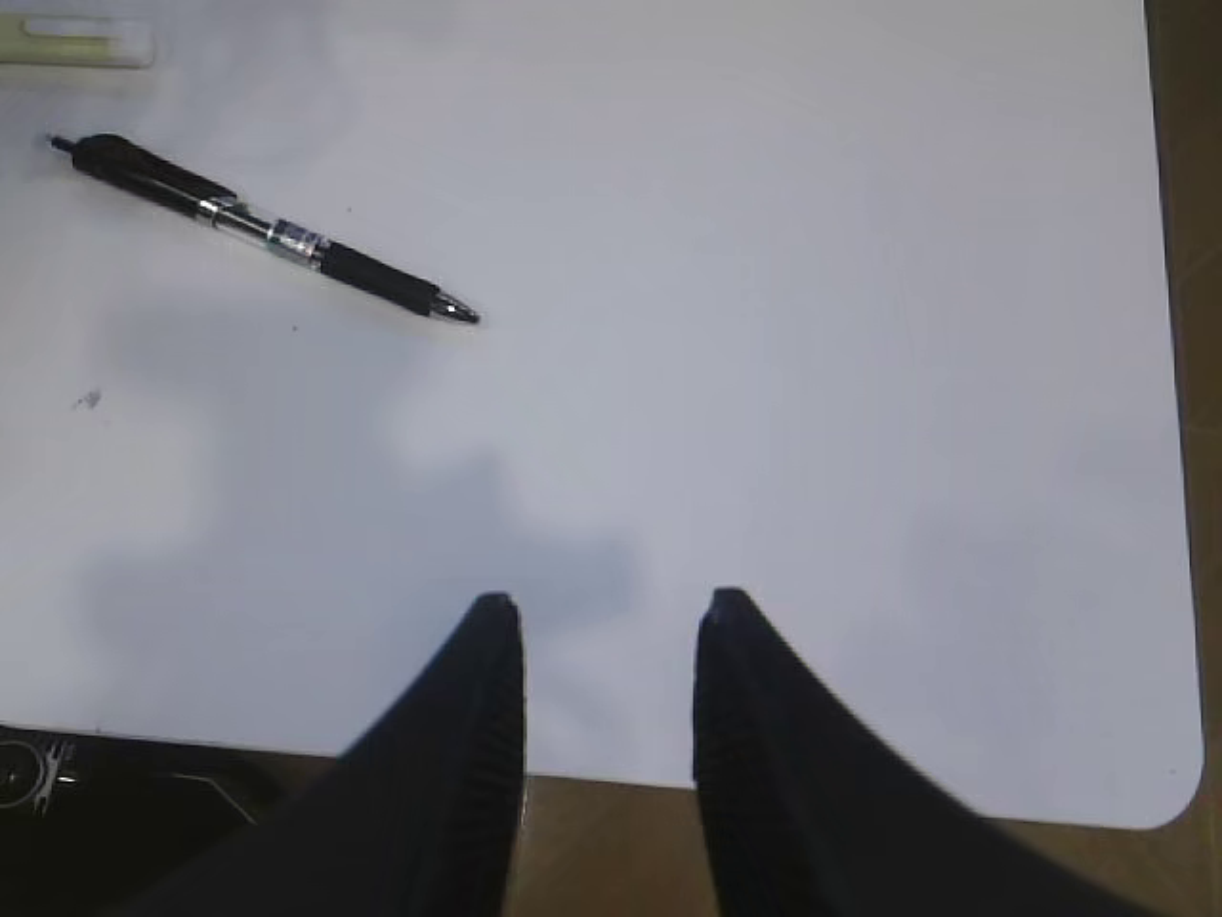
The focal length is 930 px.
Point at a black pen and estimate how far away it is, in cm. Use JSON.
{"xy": [107, 157], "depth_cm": 30.3}
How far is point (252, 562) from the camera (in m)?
0.290
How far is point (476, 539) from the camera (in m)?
0.305
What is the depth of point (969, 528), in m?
0.342
